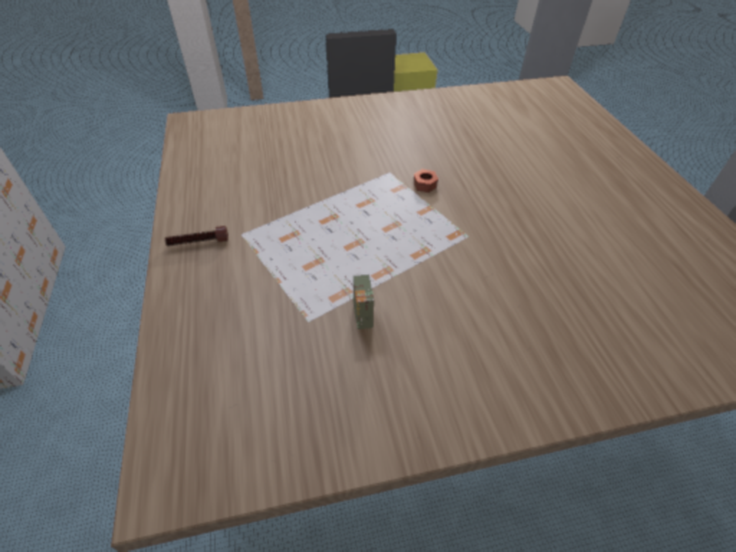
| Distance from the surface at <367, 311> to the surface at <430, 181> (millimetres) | 320 |
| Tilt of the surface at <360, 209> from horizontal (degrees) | 0 |
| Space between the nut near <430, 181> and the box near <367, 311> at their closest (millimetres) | 269 |
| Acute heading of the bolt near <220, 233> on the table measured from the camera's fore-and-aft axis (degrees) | 76 |
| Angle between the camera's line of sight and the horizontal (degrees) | 48 |
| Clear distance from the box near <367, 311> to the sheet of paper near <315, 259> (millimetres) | 8 |
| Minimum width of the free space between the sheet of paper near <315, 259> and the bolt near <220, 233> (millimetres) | 20 |
